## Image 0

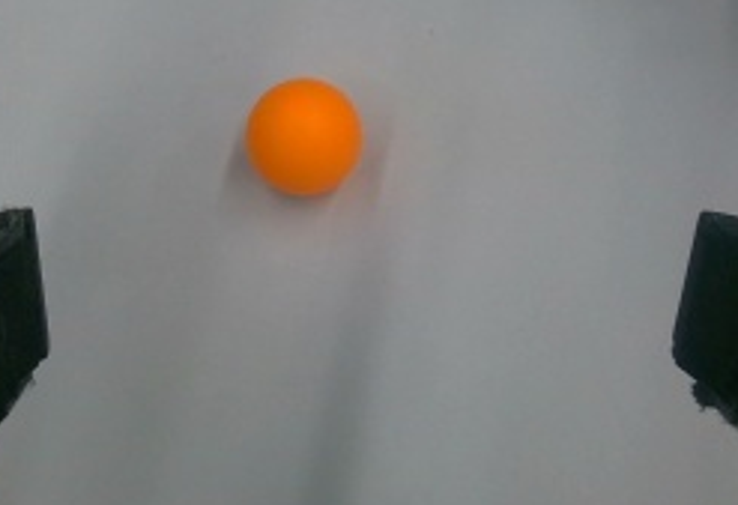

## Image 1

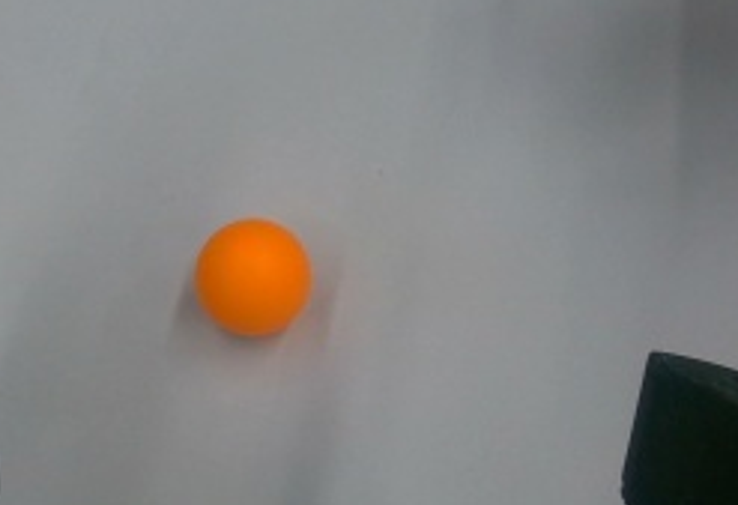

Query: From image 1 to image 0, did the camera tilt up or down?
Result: down
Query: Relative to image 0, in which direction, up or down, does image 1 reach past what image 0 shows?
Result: up
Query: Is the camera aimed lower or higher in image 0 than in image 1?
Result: lower
